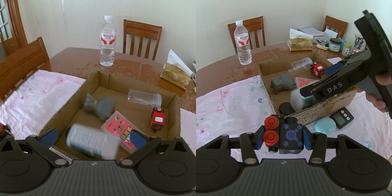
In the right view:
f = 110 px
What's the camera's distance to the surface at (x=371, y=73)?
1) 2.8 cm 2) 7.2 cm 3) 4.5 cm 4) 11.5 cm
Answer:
4
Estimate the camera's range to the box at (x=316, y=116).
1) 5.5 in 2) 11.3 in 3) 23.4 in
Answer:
2
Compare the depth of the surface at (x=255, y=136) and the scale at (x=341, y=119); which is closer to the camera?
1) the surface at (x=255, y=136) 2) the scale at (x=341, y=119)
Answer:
1
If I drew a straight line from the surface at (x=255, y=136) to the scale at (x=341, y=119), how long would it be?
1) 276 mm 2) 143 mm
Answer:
1
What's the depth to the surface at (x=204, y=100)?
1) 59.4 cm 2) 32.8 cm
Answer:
2
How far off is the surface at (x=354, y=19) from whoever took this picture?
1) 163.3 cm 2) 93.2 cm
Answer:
2
